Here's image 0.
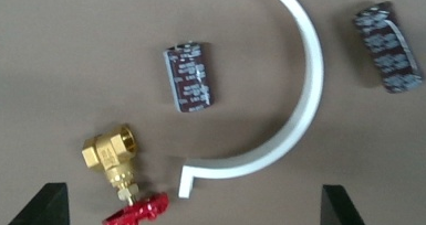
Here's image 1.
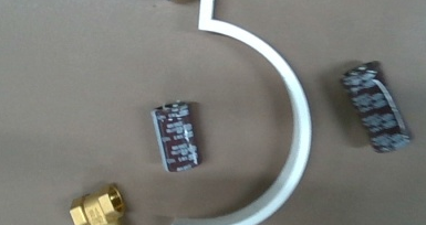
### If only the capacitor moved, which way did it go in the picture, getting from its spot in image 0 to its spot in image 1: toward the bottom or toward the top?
Toward the bottom

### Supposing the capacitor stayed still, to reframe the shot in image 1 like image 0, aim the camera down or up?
Down

